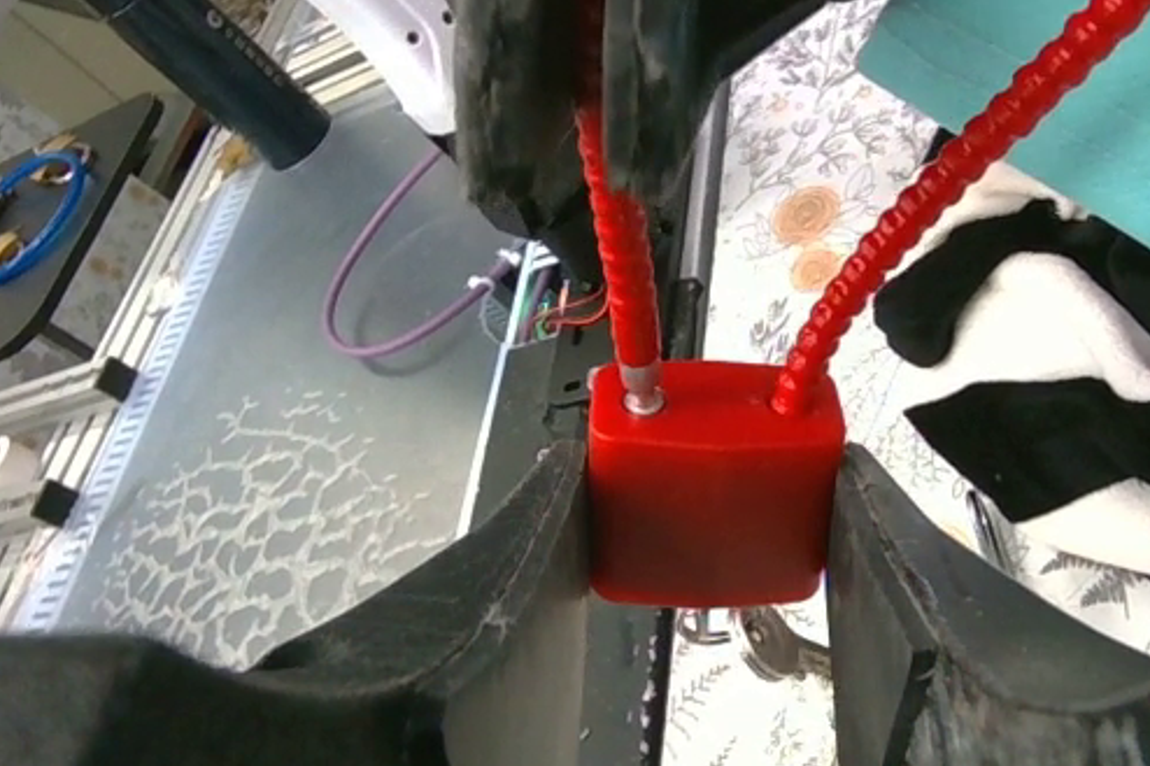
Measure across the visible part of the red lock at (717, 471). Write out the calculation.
Real span: about 3.3 cm
Edges: (717, 362), (717, 606)
Span in pixels = 606 - 362 = 244 px
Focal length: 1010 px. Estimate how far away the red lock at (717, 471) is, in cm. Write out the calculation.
Depth = focal length * real span / span in pixels = 1010 * 3.3 / 244 = 13.7 cm
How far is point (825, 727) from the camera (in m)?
0.385
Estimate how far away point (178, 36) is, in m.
0.777
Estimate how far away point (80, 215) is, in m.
1.097
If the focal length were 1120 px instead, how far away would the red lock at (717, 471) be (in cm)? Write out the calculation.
Depth = focal length * real span / span in pixels = 1120 * 3.3 / 244 = 15.1 cm
